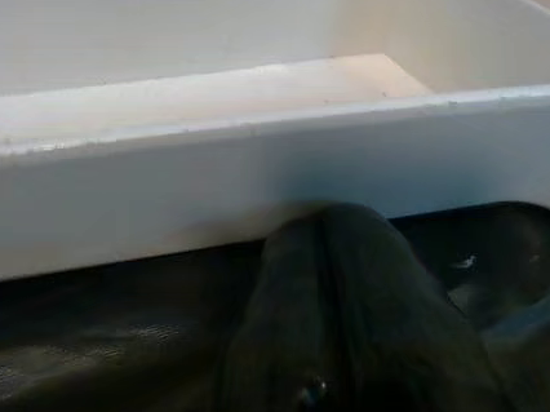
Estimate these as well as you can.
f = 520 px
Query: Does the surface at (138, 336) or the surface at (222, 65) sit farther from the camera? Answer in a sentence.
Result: The surface at (222, 65) is the farther one.
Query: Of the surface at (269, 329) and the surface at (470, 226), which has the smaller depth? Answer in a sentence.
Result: That's the surface at (269, 329).
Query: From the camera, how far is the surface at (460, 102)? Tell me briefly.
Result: 7.2 centimeters.
